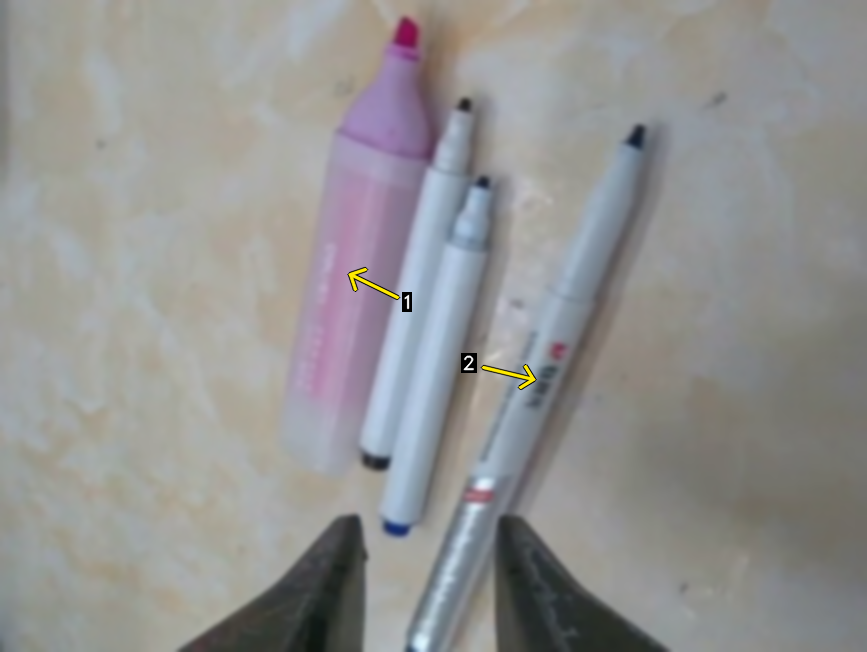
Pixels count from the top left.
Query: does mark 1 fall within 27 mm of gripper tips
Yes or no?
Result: no
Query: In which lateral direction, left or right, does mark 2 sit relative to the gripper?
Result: right
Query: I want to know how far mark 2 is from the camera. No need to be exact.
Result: 168 mm
